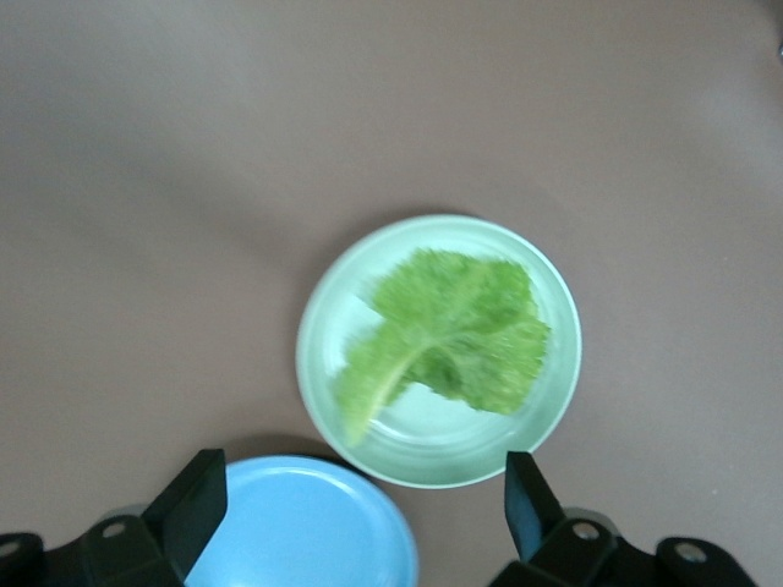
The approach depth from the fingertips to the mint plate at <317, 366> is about 17.2 centimeters.
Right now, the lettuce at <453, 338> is 18.2 centimeters from the gripper tips.
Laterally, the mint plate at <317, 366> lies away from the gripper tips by 4.5 centimeters left.
